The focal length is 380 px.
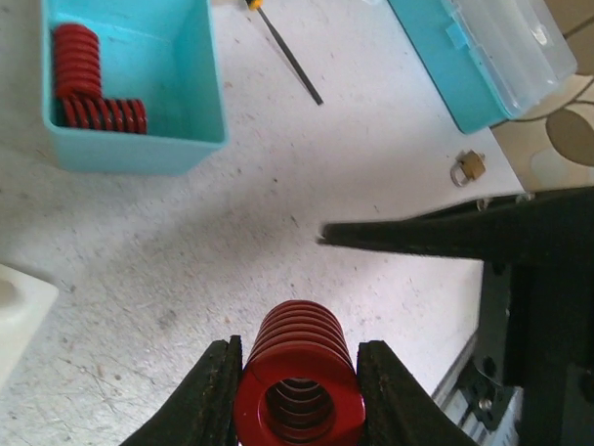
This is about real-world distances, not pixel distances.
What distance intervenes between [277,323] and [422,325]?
35.7cm

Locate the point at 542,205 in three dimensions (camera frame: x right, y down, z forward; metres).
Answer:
(0.058, -0.004, 0.089)

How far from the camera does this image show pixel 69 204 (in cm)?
26.5

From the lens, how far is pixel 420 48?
54.2cm

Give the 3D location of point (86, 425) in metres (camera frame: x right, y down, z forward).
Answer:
(-0.132, 0.127, 0.235)

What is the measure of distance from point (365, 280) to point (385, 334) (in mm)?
59

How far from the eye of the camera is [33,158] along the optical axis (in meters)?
0.261

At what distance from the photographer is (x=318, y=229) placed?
375 millimetres

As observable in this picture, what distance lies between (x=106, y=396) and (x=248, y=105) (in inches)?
10.66

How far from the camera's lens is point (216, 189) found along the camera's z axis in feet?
1.076

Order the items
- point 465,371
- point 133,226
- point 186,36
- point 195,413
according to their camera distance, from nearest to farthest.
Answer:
point 195,413 → point 133,226 → point 186,36 → point 465,371

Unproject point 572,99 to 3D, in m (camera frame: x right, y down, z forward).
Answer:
(0.412, -0.185, 0.563)

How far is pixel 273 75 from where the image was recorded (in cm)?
39.7

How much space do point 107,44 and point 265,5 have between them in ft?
0.615

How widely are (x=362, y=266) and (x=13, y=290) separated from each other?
0.291m

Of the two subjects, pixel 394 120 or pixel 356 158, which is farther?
pixel 394 120

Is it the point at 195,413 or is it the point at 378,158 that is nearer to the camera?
the point at 195,413

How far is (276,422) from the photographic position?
0.298 feet

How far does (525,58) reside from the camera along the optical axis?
18.69 inches

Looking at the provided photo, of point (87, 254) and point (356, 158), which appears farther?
point (356, 158)

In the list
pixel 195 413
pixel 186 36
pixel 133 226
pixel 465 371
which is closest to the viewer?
pixel 195 413

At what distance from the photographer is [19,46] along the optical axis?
275 mm

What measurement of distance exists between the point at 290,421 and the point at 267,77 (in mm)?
360
